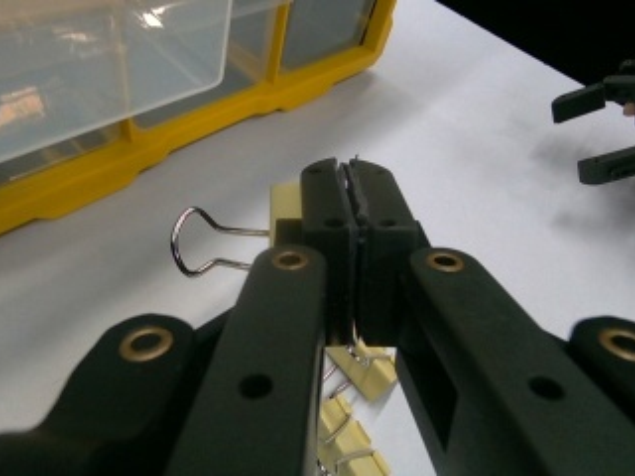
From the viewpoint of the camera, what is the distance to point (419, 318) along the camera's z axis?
7.7cm

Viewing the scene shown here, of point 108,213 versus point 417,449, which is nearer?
point 417,449

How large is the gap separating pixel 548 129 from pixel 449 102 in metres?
0.108

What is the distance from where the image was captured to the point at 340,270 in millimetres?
92

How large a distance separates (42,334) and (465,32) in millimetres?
554

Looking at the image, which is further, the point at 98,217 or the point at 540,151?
the point at 540,151

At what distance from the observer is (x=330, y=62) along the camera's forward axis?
0.372m

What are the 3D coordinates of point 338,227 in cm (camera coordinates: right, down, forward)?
(0.5, -0.2, 9.4)

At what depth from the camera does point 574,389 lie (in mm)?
53

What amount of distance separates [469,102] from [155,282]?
35.1cm

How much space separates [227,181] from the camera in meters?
0.293

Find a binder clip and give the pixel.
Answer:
(286, 203)

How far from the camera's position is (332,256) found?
9.1 cm

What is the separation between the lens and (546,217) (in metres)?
0.348

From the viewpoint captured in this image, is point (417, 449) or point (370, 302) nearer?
point (370, 302)

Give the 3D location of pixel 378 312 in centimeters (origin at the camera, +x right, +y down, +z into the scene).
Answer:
(1.3, 1.6, 9.4)

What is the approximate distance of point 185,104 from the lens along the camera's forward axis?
0.918 feet

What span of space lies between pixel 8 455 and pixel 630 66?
467 mm
